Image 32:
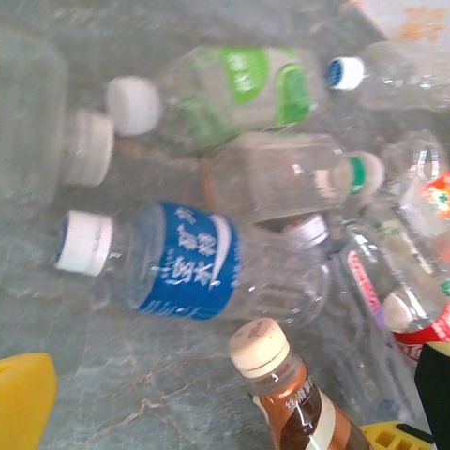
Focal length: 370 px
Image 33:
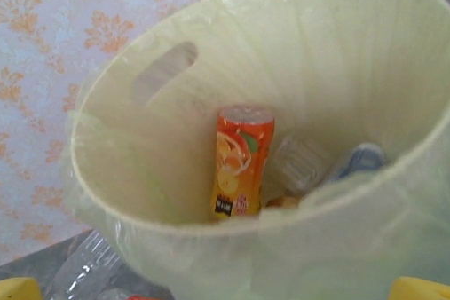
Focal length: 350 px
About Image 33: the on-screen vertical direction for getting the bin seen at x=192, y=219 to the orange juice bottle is up
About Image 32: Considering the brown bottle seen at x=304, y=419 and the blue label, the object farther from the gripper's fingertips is the brown bottle.
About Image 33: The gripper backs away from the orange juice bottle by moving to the left.
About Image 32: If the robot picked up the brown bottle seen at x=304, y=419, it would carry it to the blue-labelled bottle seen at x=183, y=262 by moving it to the left in the frame.
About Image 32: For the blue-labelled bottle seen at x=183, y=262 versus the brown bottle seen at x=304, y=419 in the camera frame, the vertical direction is up.
